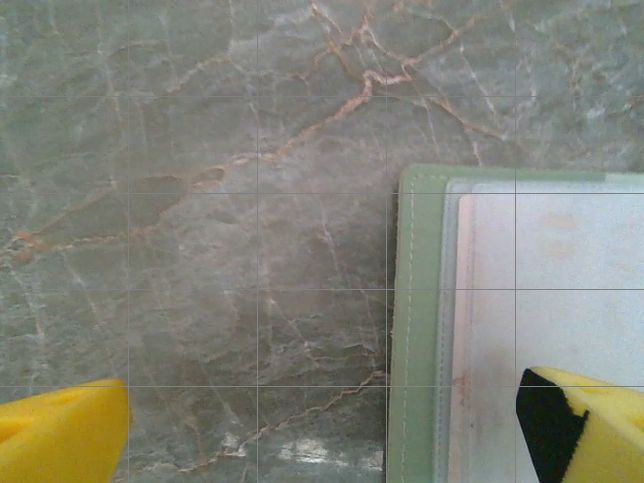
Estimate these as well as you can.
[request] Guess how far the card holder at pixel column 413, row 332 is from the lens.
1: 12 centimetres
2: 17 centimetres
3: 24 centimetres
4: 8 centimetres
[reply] 1
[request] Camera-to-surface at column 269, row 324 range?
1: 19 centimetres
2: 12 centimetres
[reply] 2
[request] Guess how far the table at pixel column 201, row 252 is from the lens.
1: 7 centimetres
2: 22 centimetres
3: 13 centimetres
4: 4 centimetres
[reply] 3
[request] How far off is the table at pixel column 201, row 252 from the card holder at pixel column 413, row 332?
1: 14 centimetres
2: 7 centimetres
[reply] 2
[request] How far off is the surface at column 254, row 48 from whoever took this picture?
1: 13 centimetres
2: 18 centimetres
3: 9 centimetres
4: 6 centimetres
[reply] 1
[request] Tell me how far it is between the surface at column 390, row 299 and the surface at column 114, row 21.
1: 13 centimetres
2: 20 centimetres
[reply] 1
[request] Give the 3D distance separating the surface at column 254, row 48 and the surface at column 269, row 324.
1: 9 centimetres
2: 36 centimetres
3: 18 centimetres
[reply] 1
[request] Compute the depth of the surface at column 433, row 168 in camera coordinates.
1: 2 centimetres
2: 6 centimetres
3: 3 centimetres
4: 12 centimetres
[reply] 4
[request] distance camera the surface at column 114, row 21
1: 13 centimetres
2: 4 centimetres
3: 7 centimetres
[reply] 1
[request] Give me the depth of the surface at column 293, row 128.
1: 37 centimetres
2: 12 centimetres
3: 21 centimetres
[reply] 2
